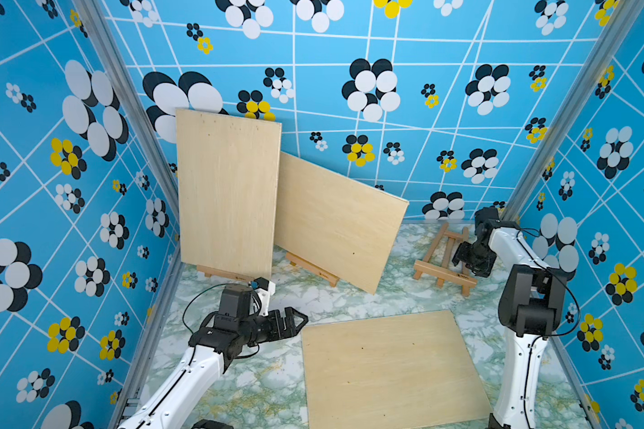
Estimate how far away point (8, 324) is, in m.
0.579
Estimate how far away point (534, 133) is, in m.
0.995
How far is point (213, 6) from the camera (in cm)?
76.6
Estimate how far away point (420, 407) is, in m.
0.834
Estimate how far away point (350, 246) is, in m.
0.944
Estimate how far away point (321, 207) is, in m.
0.949
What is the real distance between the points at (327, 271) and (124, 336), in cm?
59.0
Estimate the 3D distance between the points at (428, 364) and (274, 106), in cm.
82.8
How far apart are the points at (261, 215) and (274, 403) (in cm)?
49.3
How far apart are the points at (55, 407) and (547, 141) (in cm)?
141.0
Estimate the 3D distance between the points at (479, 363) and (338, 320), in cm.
39.7
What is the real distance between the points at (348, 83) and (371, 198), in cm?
32.2
